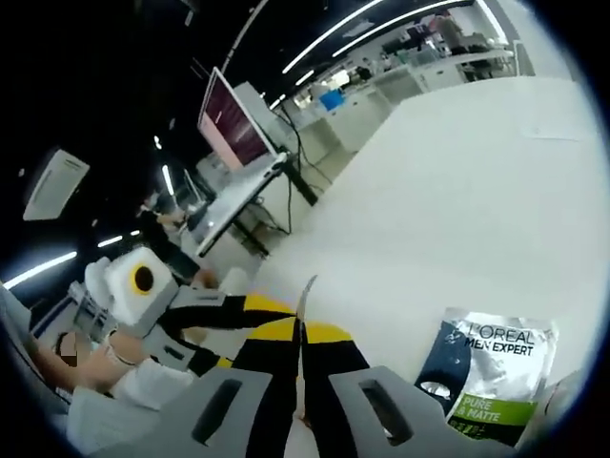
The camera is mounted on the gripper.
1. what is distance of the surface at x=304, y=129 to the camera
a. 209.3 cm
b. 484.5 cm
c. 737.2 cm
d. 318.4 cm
d
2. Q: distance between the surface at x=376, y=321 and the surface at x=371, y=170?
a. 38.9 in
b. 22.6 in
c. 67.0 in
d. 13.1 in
d
